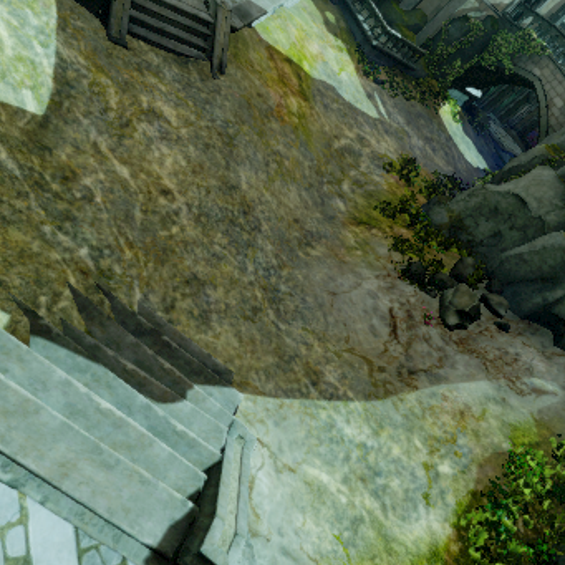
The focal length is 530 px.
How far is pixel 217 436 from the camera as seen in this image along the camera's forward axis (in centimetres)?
845

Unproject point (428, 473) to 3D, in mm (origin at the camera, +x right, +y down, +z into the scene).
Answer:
(2880, 3560, 10779)

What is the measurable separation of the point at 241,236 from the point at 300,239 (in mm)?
2336

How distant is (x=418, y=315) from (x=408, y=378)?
2.11 m

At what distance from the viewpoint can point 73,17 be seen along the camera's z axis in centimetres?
1136

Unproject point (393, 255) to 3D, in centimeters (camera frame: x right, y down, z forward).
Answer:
(332, -84, 1545)

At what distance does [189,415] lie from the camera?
8.33 metres

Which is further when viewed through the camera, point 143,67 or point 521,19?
point 521,19

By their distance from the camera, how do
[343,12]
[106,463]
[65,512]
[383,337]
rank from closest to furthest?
[65,512] → [106,463] → [383,337] → [343,12]

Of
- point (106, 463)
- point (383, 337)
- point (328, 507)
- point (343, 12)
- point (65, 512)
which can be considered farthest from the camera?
point (343, 12)

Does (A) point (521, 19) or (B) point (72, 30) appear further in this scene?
(A) point (521, 19)

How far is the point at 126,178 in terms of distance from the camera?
10657mm

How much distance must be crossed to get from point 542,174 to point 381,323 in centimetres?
921

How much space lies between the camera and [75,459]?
6.62 metres

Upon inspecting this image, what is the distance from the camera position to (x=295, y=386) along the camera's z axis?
1070 cm

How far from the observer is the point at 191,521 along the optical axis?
7047 millimetres

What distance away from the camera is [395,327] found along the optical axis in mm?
13183

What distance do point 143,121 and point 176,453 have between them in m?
7.18

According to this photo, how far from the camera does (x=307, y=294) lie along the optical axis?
1286 cm

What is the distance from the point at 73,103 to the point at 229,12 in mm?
6345

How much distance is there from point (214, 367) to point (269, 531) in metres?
2.59

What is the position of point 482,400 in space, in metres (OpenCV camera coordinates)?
(4.60, 2.59, 12.22)
